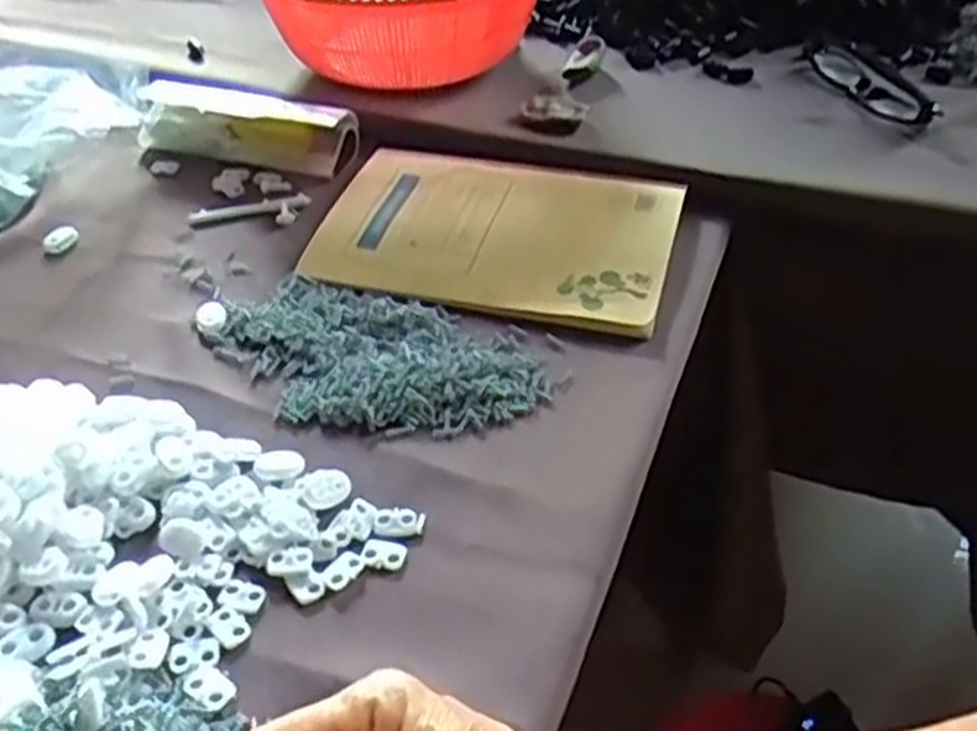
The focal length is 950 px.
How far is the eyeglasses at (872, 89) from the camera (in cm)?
66.3
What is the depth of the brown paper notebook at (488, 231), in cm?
57.1
